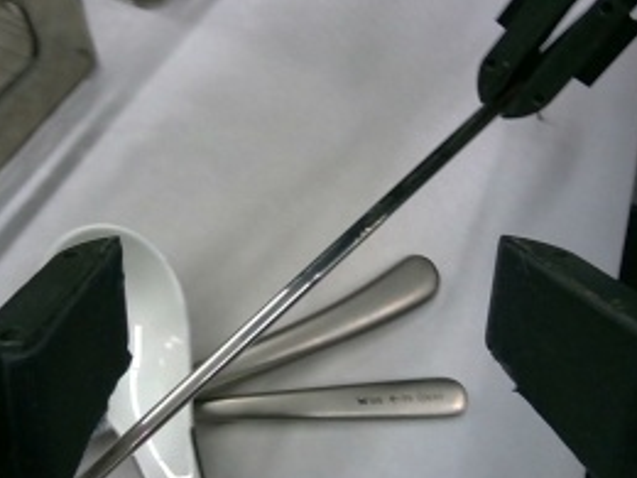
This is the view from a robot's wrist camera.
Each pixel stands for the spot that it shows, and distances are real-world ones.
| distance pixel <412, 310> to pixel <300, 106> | 11 cm |
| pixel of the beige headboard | not visible |
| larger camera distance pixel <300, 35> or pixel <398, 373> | pixel <300, 35> |
